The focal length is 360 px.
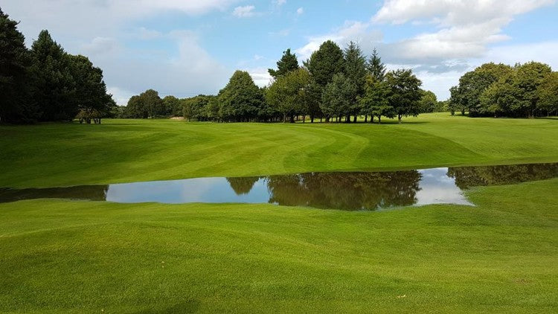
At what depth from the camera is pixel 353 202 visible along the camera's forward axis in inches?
882

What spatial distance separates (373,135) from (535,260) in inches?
1742

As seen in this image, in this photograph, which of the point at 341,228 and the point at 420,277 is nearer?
the point at 420,277

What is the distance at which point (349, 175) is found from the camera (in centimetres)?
3275

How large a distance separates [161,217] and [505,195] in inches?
819

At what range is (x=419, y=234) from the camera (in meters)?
14.1

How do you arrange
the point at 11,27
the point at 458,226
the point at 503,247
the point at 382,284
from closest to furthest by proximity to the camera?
the point at 382,284
the point at 503,247
the point at 458,226
the point at 11,27

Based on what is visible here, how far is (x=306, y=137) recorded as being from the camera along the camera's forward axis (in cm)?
5075

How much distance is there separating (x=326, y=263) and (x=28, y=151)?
123ft

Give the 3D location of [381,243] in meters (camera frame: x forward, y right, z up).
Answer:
(12.59, 3.61, -3.06)

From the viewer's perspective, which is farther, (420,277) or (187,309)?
(420,277)

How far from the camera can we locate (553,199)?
20.9 metres

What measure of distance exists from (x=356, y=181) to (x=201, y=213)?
16.7 metres

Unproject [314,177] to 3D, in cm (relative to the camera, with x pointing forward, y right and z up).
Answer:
(3177, 314, -182)

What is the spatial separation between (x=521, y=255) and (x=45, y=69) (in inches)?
2769

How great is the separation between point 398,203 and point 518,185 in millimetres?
10704

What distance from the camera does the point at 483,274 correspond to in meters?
8.51

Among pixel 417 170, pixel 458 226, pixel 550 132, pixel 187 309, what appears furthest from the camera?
pixel 550 132

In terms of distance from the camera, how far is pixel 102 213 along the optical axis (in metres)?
17.2

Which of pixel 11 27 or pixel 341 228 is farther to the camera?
pixel 11 27

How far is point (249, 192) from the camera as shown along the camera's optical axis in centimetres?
2605

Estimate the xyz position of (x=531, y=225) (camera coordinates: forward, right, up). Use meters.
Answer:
(15.55, 11.00, -3.00)

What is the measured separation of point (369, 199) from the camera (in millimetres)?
23219
